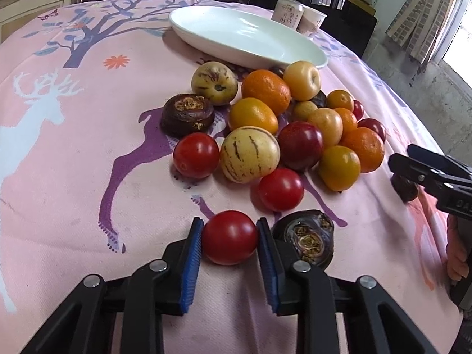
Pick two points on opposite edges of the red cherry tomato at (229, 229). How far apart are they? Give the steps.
Real span ≈ 2.9 cm
Edges: (229, 210), (229, 265)
Span in the image = 265 - 210 = 55 px
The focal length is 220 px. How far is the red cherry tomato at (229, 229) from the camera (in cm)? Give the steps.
Depth = focal length × real span / span in the image = 220 × 2.9 / 55 = 11.6 cm
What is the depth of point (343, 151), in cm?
16.0
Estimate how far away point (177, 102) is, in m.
0.163
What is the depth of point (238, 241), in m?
0.106
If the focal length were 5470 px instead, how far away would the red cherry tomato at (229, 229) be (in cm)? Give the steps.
Depth = focal length × real span / span in the image = 5470 × 2.9 / 55 = 288.4 cm
